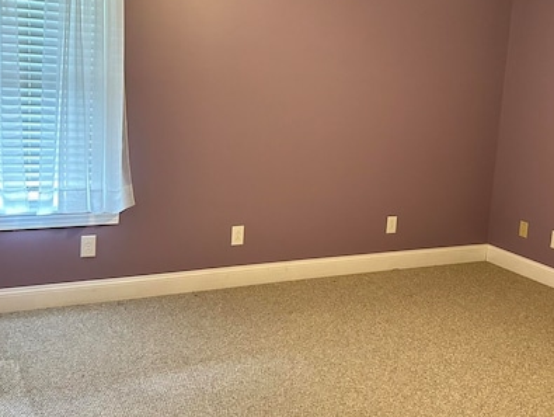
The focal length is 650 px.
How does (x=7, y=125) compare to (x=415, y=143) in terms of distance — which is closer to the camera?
(x=7, y=125)

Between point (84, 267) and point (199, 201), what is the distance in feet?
2.30

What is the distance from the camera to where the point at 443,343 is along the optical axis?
3224 mm

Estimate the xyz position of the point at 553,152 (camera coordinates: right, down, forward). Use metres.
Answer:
(1.79, -0.36, 4.11)

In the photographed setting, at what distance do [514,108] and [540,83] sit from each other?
10.9 inches

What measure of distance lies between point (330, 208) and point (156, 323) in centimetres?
135

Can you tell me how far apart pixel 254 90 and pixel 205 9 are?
20.9 inches

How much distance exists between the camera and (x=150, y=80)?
3443mm

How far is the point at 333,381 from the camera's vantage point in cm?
279

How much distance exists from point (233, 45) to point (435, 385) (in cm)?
207

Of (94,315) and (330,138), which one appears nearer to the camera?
(94,315)

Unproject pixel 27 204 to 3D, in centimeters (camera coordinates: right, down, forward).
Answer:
(-123, -3, 329)

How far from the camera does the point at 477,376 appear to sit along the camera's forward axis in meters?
2.88

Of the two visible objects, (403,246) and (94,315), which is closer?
(94,315)

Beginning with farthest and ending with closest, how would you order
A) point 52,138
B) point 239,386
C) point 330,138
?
point 330,138 → point 52,138 → point 239,386

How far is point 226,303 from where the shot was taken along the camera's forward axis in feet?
11.9

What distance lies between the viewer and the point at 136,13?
3.34 m

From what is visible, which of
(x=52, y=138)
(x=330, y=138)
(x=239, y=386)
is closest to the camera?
(x=239, y=386)

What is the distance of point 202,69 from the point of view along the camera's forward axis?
3.56 meters

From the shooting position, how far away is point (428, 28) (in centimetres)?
413

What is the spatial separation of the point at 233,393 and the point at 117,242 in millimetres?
1274

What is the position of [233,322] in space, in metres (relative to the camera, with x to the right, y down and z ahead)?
(-0.22, 0.57, 3.37)

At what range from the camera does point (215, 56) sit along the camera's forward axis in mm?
3572
